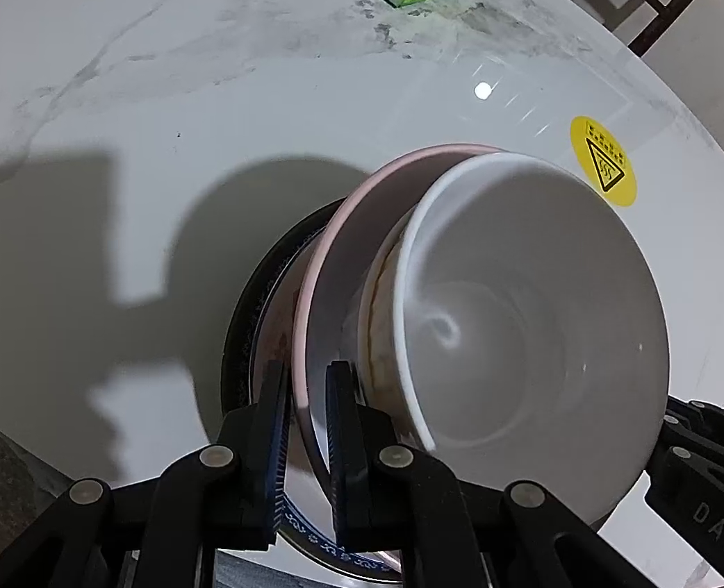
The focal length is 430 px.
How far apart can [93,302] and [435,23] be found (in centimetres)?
34.3

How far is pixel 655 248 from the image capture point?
341 mm

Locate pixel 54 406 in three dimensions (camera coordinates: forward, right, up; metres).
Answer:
(0.156, -0.140, -0.056)

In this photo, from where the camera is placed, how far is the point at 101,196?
0.618ft

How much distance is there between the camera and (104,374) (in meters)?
0.169

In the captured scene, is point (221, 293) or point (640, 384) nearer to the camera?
point (640, 384)

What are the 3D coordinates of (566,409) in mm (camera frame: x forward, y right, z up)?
(149, 80, -46)

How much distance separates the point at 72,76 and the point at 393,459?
277mm

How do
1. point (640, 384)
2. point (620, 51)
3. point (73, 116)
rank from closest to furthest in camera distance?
1. point (640, 384)
2. point (73, 116)
3. point (620, 51)

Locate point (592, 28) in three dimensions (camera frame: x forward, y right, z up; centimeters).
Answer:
(45.1, 33.7, 35.7)

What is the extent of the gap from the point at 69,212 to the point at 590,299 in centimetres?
24.5

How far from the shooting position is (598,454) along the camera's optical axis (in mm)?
127

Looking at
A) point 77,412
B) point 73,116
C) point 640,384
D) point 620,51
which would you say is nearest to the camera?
point 640,384

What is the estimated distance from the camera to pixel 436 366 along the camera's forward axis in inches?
6.33

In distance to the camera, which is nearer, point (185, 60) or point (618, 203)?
point (185, 60)

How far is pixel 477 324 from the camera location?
0.543 ft

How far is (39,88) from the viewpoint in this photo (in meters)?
0.187

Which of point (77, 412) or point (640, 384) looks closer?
point (640, 384)

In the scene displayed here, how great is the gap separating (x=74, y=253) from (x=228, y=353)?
0.100 metres

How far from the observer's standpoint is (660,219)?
14.20 inches

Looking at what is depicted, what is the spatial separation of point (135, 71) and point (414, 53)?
20.7 centimetres

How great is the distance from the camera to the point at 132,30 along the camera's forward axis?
0.719 feet

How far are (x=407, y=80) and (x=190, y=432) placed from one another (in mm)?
266
